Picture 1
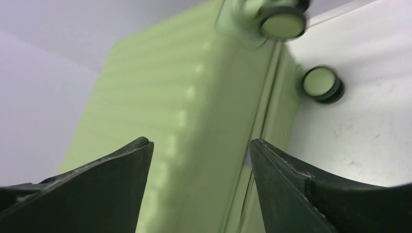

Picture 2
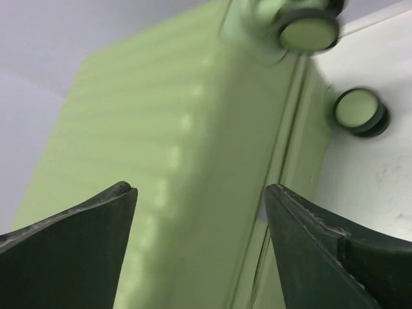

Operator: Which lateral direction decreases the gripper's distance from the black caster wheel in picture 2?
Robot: right
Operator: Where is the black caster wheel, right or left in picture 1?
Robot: right
